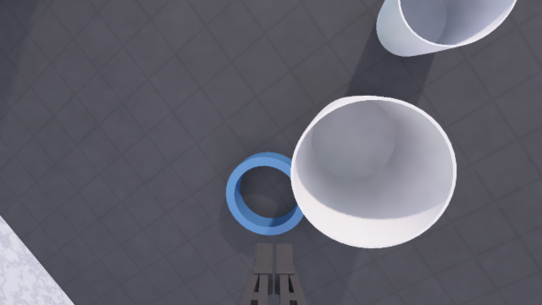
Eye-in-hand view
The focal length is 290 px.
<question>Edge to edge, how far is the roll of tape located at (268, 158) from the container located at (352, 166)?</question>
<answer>2.1 centimeters</answer>
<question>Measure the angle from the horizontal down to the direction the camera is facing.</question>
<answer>73 degrees</answer>
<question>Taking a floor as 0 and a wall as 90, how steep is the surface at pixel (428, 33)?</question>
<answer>0 degrees</answer>
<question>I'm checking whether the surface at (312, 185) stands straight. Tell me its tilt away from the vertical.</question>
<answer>2 degrees</answer>
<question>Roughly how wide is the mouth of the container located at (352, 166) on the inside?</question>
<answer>10.2 centimeters</answer>
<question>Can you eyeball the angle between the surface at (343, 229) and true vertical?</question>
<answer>1 degree</answer>
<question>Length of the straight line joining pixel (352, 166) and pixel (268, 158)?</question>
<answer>9.6 centimeters</answer>
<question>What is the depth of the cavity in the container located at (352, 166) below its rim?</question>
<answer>13.7 centimeters</answer>
